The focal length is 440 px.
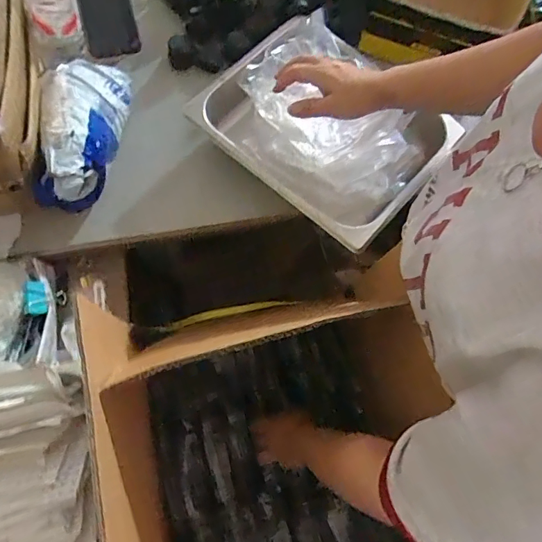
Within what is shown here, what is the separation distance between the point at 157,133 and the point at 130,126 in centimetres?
4.0

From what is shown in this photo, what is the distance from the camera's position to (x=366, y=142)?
24.16 inches

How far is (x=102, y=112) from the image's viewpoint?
61.5 centimetres

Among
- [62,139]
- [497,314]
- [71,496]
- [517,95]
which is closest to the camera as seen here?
[497,314]

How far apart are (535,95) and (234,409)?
59.4 centimetres

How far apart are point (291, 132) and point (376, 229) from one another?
185mm

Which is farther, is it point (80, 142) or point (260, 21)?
point (260, 21)

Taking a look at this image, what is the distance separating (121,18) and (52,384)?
0.80 m

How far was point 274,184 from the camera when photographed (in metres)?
0.60

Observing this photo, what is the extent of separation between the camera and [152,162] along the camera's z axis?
0.65 m

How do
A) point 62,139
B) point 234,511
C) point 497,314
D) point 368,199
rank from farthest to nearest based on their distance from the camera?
point 234,511, point 368,199, point 62,139, point 497,314

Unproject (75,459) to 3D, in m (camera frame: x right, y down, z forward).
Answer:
(-0.228, 0.221, 0.513)

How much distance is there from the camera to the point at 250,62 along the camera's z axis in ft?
2.11

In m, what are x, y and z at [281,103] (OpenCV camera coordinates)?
(0.015, -0.239, 0.627)

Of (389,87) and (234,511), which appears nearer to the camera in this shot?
(389,87)

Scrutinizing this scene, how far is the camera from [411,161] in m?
0.63

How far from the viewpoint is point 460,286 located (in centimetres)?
29.9

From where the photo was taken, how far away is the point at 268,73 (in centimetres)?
63.8

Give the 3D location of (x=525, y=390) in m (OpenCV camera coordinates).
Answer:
(0.132, 0.062, 0.228)

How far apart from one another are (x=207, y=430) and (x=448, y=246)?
0.54 meters

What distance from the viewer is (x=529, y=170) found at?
0.970 ft

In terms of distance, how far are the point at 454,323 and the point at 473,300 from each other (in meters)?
0.02
